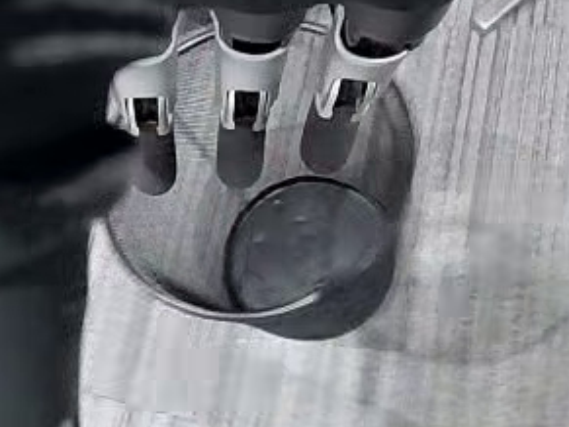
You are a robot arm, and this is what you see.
Where along the depth axis is pixel column 364, row 77, counting from the camera?
Answer:
13.3 cm
Estimate how far from the lens pixel column 235, row 175 is.
Answer:
16.8 cm
Which is the more faraway one, pixel column 259, row 98 or pixel column 425, row 94?
Answer:
Pixel column 425, row 94
